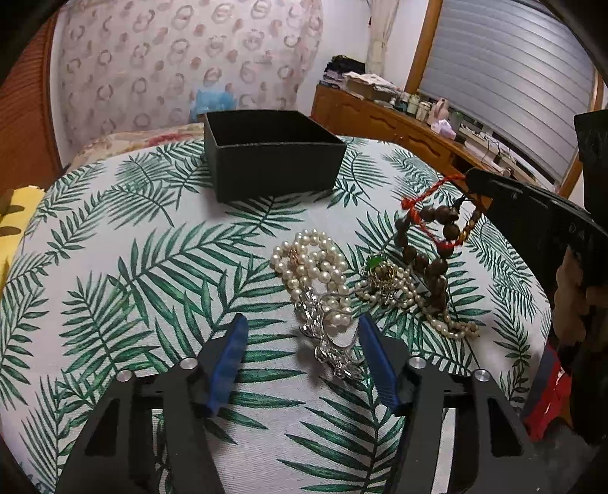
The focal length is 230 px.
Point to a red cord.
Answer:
[436,186]

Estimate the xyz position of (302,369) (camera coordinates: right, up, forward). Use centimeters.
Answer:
(-0.1, -6.2, 12.1)

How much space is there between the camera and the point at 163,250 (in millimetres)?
153

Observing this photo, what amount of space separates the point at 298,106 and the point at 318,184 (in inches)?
86.25

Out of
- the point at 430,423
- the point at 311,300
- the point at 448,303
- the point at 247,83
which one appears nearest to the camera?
the point at 430,423

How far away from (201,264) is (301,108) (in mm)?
2323

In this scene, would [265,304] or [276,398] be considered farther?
[265,304]

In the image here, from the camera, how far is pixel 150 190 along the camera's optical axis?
0.197 m

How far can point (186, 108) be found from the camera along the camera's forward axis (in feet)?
4.855

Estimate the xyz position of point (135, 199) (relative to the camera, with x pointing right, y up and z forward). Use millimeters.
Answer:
(-169, 60, 184)

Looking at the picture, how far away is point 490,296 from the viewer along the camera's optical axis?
0.190 m

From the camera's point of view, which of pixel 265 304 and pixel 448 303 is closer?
pixel 265 304

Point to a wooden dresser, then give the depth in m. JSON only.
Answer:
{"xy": [399, 125], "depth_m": 1.253}

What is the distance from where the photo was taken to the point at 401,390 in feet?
0.216

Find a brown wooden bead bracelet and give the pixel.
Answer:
[429, 243]

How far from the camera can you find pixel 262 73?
1.524 metres

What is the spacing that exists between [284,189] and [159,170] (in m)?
0.156

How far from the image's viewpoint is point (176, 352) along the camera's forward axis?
0.110 meters

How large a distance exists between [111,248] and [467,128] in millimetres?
1914

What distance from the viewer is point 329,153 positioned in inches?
8.17

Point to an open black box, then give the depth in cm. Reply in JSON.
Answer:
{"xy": [274, 152], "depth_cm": 18.2}

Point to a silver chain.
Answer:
[331,342]

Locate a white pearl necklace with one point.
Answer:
[312,262]
